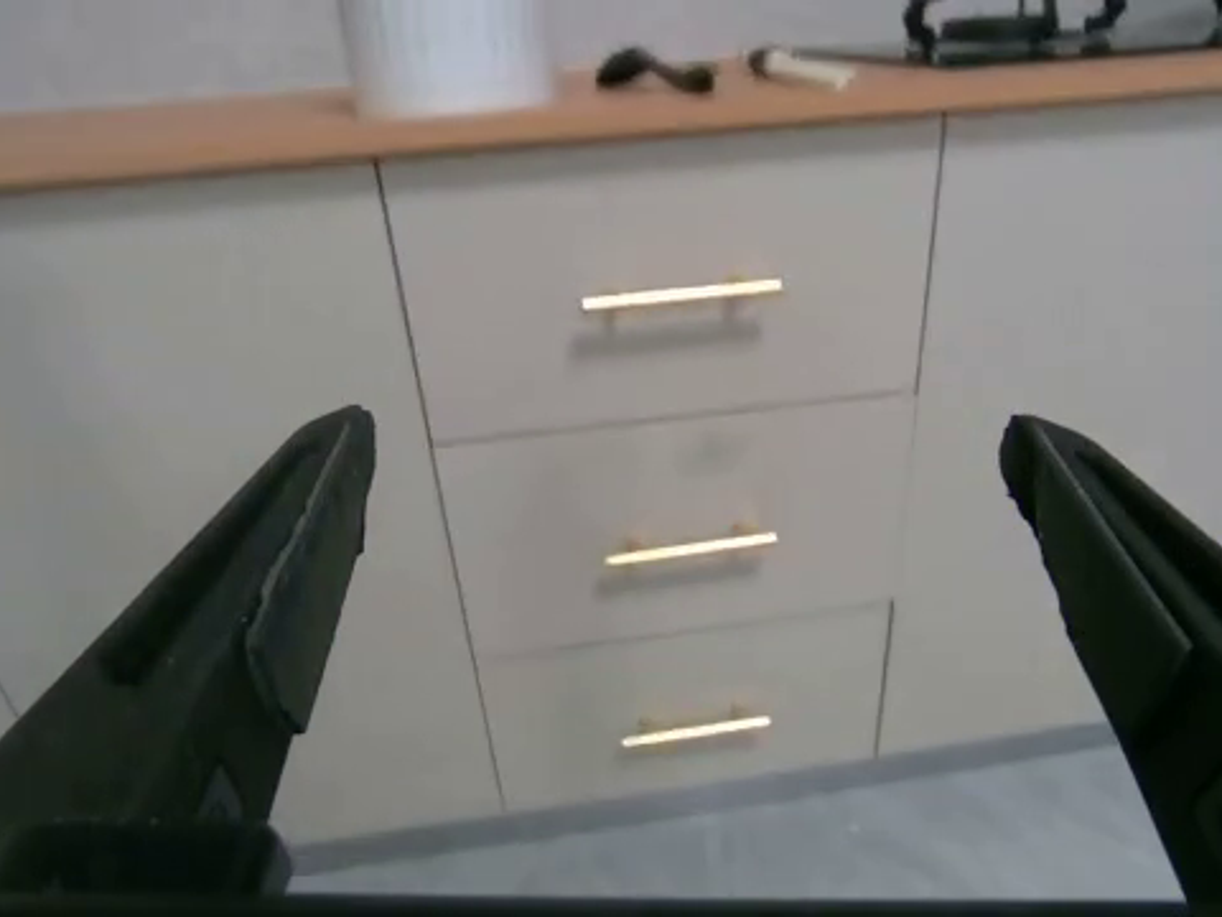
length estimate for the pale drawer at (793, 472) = 41.0 cm.
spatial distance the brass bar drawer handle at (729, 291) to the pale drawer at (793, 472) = 18.8 cm.
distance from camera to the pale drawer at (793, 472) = 74.8 cm.
